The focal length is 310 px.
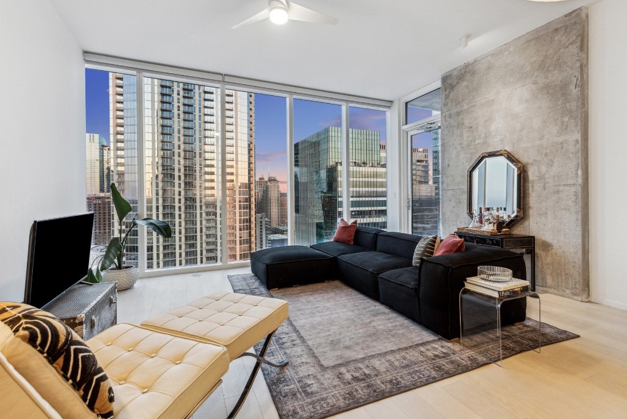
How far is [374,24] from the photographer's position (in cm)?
332

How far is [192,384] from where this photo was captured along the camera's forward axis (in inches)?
47.0

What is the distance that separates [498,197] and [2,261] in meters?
4.86

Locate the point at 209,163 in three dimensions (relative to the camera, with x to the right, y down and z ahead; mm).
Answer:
(-1640, -734, 4793)

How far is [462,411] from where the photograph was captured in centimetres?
162

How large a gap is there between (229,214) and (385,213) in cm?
315

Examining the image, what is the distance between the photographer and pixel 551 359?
2080mm

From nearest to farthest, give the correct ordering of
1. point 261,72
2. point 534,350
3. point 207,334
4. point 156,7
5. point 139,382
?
point 139,382, point 207,334, point 534,350, point 156,7, point 261,72

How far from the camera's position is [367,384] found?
6.04 ft

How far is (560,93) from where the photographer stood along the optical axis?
330 cm

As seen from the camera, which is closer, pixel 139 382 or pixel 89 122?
pixel 139 382

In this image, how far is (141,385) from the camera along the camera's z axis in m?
1.18

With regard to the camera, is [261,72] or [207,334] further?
[261,72]

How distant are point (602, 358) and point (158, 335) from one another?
2787 millimetres

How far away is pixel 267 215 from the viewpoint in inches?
207

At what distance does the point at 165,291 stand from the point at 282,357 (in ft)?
7.29

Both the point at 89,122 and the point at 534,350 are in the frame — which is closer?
the point at 534,350

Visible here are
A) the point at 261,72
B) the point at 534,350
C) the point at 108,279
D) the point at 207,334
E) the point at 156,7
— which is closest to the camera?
the point at 207,334

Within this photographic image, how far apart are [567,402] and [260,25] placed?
3968 millimetres

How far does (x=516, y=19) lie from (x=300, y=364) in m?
4.01

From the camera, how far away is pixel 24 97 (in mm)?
2241

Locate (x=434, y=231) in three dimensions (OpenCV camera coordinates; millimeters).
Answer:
(2110, 374, 5362)

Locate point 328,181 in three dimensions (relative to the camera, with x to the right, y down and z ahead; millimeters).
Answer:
(271, -535, 5746)
